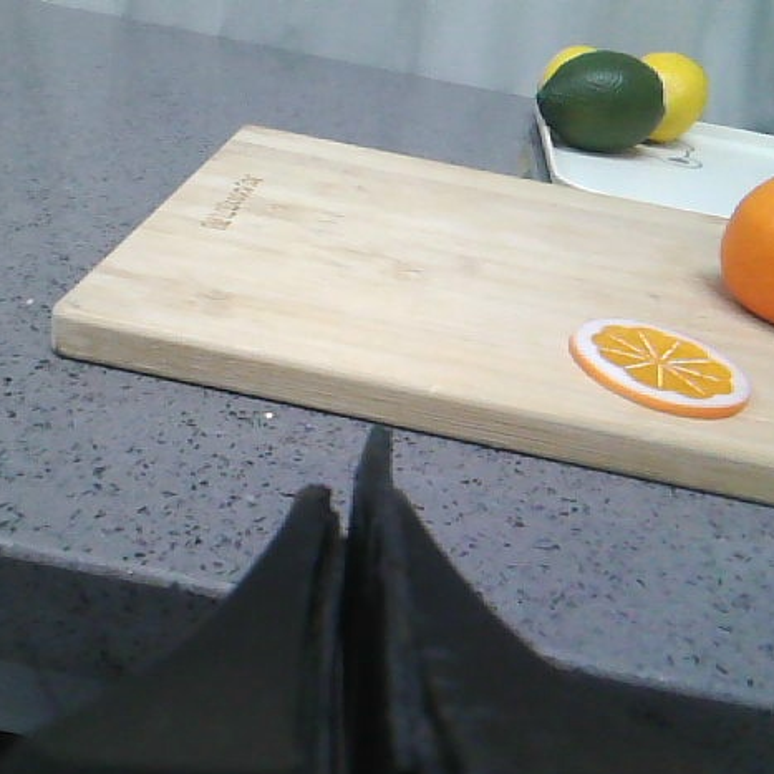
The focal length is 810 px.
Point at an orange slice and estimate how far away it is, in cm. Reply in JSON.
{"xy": [653, 365], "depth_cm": 27.2}
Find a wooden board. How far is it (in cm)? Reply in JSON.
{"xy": [322, 274], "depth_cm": 30.3}
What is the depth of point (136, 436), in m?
0.228
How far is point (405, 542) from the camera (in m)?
0.099
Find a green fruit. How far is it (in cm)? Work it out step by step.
Location: (602, 100)
Endpoints: (565, 62), (642, 139)
Span in the image = sqrt((642 - 565)^2 + (139 - 62)^2) = 109 px
Real span ≈ 7.6 cm
Depth = focal length * real span / span in the image = 810 * 7.6 / 109 = 56.5 cm
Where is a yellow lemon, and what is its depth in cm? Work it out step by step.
Location: (683, 78)
Endpoints: (673, 54), (682, 133)
Span in the image = sqrt((682 - 673)^2 + (133 - 54)^2) = 80 px
Real span ≈ 5.9 cm
Depth = focal length * real span / span in the image = 810 * 5.9 / 80 = 59.7 cm
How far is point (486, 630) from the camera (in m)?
0.081
